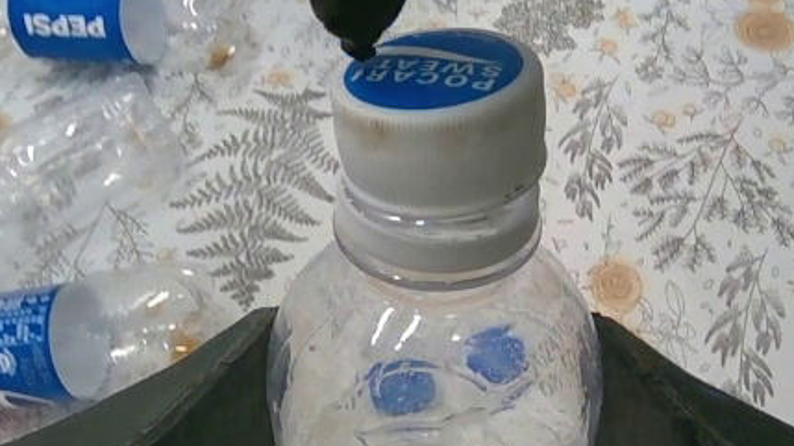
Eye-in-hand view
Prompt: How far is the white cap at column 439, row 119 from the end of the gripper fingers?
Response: about 0.069 m

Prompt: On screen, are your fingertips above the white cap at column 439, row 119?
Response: no

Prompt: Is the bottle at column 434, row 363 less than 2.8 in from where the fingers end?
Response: yes

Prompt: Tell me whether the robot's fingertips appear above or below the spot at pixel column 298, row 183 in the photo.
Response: below

